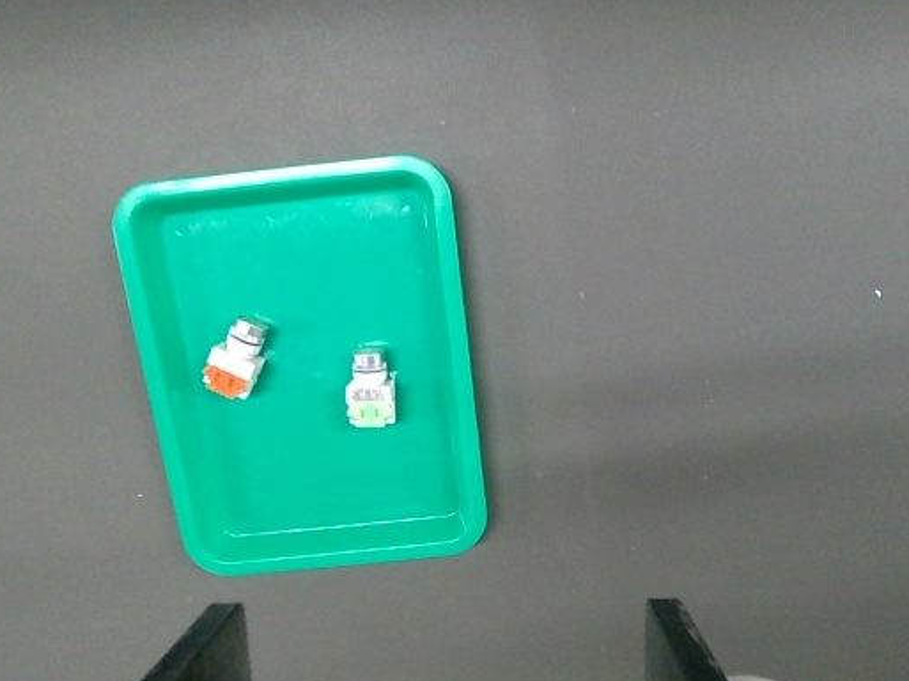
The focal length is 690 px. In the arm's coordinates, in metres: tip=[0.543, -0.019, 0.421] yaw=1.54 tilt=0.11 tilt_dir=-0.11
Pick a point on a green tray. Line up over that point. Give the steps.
Green tray: at (335, 254)
Where the gripper would land: (484, 359)
Gap right in the picture ≈ -0.119 m
Gap up in the picture ≈ 0.091 m
Picture right, in the arm's axes = (cos(yaw), sin(yaw)) = (cos(1.54), sin(1.54)) = (0.031, 1.000)
Picture up, in the arm's axes = (-sin(yaw), cos(yaw)) = (-1.000, 0.031)
Move = gap right × picture right + gap up × picture up = -0.119 × (0.031, 1.000) + 0.091 × (-1.000, 0.031) = (-0.095, -0.116) m
Target = tip + move = (0.543, -0.019) + (-0.095, -0.116) = (0.448, -0.135) m
Length of the move = √((-0.095)² + (-0.116)²) = 0.150 m
Lined up before the move (within 0.02 m)? 0.150 ≥ 0.02, so no
